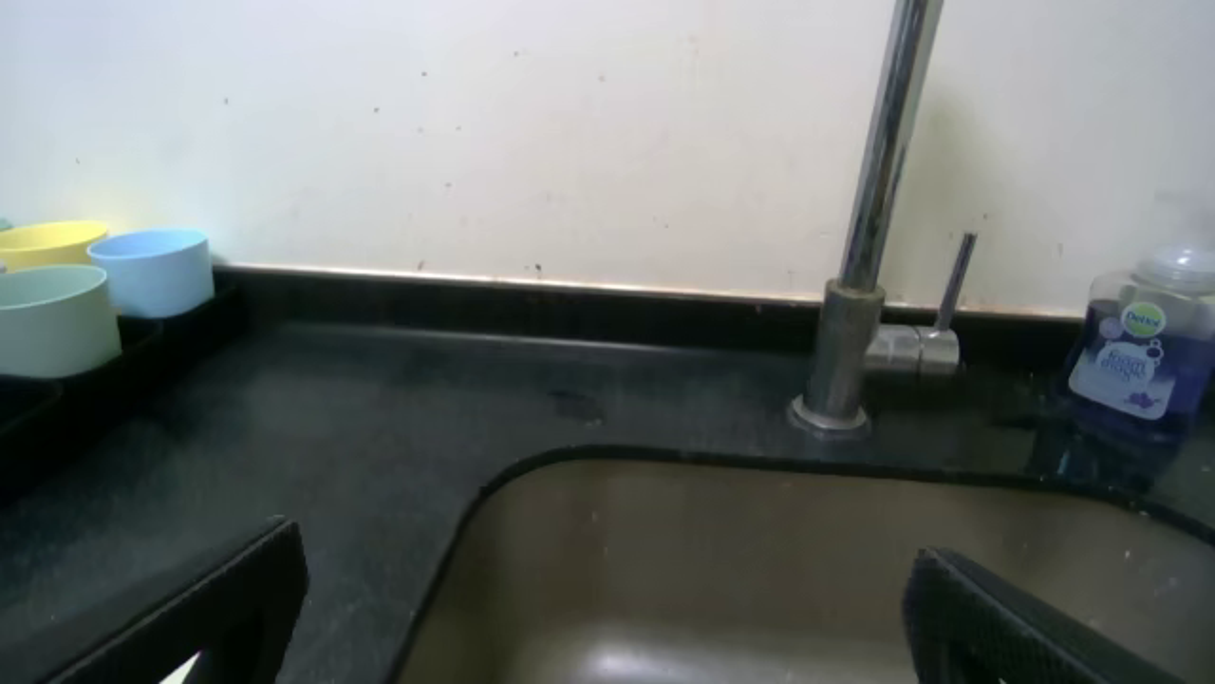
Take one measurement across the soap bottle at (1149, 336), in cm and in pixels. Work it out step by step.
Actual span: about 13.9 cm
Edges: (1117, 437), (1178, 246)
Span in the image = sqrt((1178 - 1117)^2 + (437 - 246)^2) = 201 px
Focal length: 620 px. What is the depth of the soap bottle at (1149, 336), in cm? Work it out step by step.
Distance = focal length * actual span / span in the image = 620 * 13.9 / 201 = 42.9 cm
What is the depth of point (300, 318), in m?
0.546
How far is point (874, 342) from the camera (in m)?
0.409
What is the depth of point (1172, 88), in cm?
43.8
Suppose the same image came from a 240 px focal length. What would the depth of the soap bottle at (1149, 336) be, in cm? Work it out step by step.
Distance = focal length * actual span / span in the image = 240 * 13.9 / 201 = 16.6 cm
